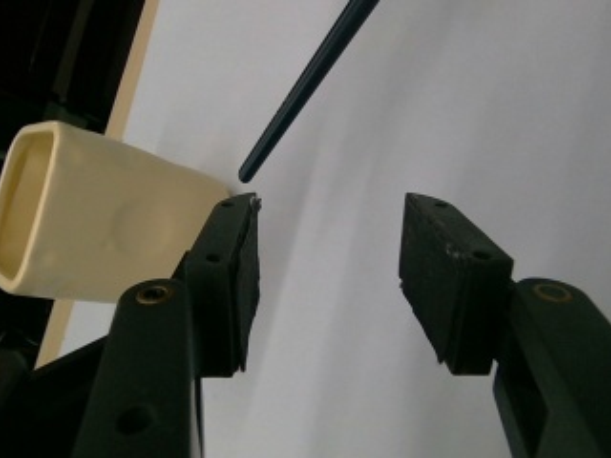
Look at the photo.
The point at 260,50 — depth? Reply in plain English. Seen from the camera, the point at 260,50 lies at a depth of 11.4 inches.
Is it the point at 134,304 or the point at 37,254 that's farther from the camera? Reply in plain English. Measured from the camera, the farther of the point at 134,304 and the point at 37,254 is the point at 37,254.
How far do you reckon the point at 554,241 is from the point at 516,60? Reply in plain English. Going straight from the point at 554,241 to the point at 516,60 covers 3.1 inches.
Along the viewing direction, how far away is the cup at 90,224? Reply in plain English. The depth of the cup at 90,224 is 7.7 inches.
